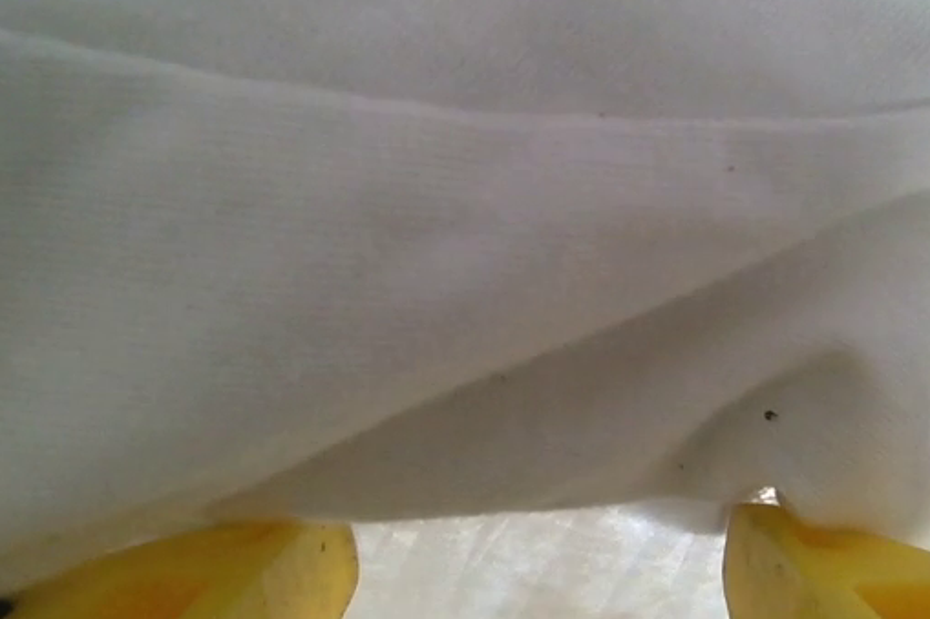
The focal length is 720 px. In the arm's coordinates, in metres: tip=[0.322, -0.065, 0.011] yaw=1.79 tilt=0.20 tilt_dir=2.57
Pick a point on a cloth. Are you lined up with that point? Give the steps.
Cloth: at (450, 172)
Where the gripper would land: (530, 531)
Offset right in the image: about -0.009 m
Offset up in the image: about 0.048 m
Image right, in the arm's axes = (cos(yaw), sin(yaw)) = (cos(1.79), sin(1.79)) = (-0.217, 0.976)
Image up, in the arm's axes = (-sin(yaw), cos(yaw)) = (-0.976, -0.217)
Move = offset right * image right + offset up * image up = -0.009 * (-0.217, 0.976) + 0.048 * (-0.976, -0.217) = (-0.045, -0.019) m
Goal = tip + move = (0.322, -0.065) + (-0.045, -0.019) = (0.277, -0.084) m
Length of the move = sqrt((-0.045)^2 + (-0.019)^2) = 0.049 m
Lined up (within 0.02 m)? 0.049 >= 0.02, so no
